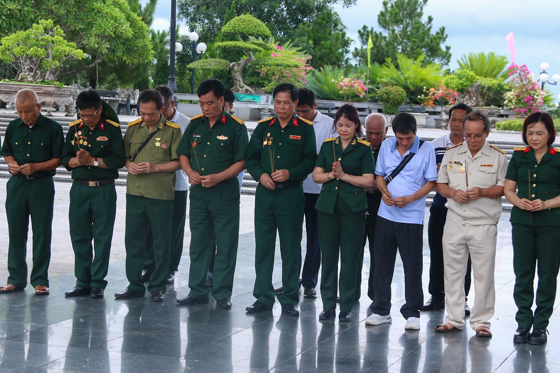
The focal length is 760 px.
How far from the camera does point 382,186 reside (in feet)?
17.3

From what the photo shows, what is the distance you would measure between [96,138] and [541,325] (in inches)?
142

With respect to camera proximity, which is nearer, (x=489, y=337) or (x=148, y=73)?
(x=489, y=337)

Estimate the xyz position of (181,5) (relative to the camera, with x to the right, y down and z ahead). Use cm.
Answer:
(-508, -936, 3912)

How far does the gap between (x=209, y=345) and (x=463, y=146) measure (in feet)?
7.18

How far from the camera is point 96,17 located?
2783cm

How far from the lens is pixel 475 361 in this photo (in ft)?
15.1

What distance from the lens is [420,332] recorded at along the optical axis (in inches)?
208

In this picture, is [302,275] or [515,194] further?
[302,275]

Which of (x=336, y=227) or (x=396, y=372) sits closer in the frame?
(x=396, y=372)

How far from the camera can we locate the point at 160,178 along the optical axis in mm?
6014

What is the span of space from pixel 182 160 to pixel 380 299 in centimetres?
185

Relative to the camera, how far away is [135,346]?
475 centimetres

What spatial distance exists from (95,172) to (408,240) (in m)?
2.55

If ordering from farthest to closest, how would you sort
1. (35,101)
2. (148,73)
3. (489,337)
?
(148,73)
(35,101)
(489,337)

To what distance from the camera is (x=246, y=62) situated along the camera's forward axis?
29.3 meters

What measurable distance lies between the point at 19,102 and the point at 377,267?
10.1ft

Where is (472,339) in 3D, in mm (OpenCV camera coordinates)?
(1299, 1036, 5093)

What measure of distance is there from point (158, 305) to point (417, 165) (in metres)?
2.26

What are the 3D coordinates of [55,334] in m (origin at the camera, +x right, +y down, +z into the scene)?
(-1.46, 0.97, 4.99)

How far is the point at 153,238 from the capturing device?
6.09 meters

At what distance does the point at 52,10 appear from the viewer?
2749 centimetres

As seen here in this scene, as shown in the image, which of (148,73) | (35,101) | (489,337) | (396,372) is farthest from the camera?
(148,73)
